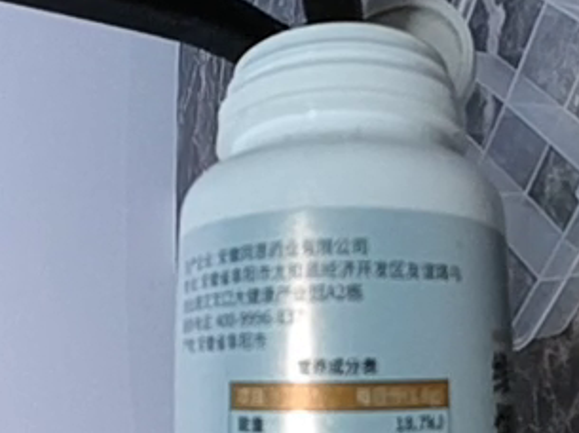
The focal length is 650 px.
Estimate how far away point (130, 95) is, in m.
0.522
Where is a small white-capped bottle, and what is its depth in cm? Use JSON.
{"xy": [346, 414], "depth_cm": 6.7}
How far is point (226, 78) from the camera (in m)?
0.393
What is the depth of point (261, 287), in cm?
7.4
